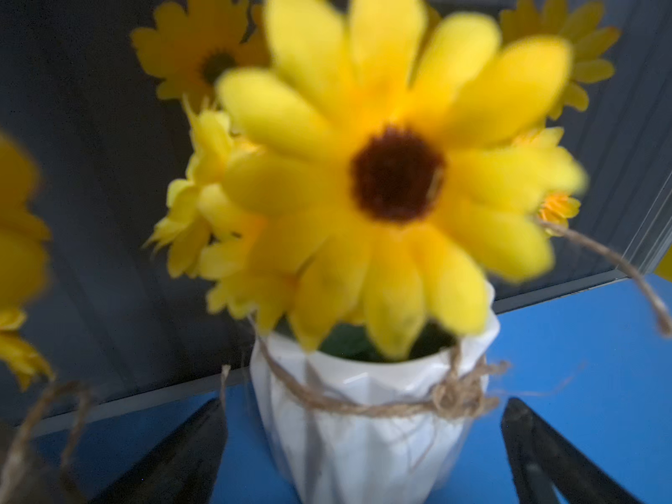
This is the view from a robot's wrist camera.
[request] How far away does the point at (541, 455) sit from the point where this was shot, in inches? Leave out the unit.
[reply] 2.7
[request] Estimate how far from the lens the point at (618, 177) is. Report lengths in inches. Leave out the unit.
[reply] 14.2
[request] In this photo, does the point at (483, 428) lie less than 8 inches from the point the shot was taken from? Write 1 for yes and 0 for no.
[reply] 1
[request] Where along the depth axis is the point at (113, 317), counting from the camera, in inches? Leave out the unit.
[reply] 11.1
[request] What's the distance from my viewpoint to the point at (69, 112), in inches? Leave out the unit.
[reply] 8.1
[request] I need the actual distance from the point at (483, 428) to the point at (618, 177), not the on-screen one. Report lengths in inches. Leave out the unit.
[reply] 17.3
